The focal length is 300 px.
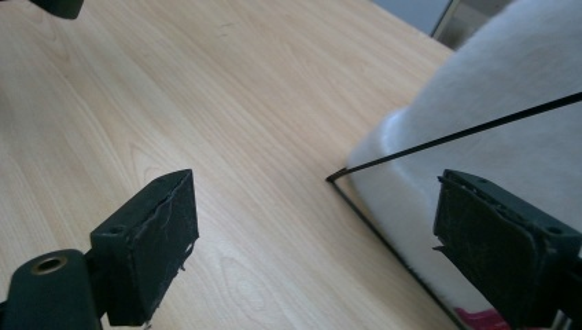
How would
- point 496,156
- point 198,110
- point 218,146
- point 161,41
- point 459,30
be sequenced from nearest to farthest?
point 496,156 < point 218,146 < point 198,110 < point 161,41 < point 459,30

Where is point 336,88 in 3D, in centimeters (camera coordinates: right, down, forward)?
(5.5, -9.0, 35.4)

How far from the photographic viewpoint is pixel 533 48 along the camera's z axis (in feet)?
0.411

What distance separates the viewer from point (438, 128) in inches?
6.78

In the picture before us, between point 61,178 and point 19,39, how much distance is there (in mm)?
200

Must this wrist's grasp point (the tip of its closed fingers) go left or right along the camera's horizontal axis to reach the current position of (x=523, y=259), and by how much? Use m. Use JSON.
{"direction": "right", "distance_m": 0.040}

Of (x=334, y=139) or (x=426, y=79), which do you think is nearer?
(x=334, y=139)

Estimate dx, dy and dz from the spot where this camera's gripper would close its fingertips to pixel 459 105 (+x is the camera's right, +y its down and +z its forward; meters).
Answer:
(0.081, -0.038, 0.046)

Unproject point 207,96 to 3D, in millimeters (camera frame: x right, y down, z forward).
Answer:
(-85, -70, 307)

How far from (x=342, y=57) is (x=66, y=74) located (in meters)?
0.315

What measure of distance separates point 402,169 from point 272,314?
0.128 metres

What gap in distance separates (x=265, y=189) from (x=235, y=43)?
0.721 feet

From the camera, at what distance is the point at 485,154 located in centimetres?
16.3

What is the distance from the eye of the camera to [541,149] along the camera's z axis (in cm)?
14.1

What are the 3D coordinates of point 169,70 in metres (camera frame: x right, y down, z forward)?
(-0.131, -0.102, 0.323)

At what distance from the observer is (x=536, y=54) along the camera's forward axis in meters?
0.126

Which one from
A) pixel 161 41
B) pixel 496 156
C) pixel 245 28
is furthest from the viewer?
pixel 245 28

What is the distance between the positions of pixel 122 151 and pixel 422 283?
0.261m

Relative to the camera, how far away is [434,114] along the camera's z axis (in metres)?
0.172

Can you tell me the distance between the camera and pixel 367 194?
24.1cm

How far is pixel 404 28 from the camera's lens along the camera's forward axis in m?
0.486

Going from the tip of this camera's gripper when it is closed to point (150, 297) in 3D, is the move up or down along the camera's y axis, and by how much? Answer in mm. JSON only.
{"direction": "down", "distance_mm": 23}

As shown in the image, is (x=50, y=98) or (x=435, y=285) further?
(x=50, y=98)

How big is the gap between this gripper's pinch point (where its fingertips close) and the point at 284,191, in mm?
143

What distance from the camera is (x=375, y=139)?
217mm

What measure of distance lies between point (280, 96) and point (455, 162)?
0.199 metres

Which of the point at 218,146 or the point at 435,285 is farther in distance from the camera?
the point at 218,146
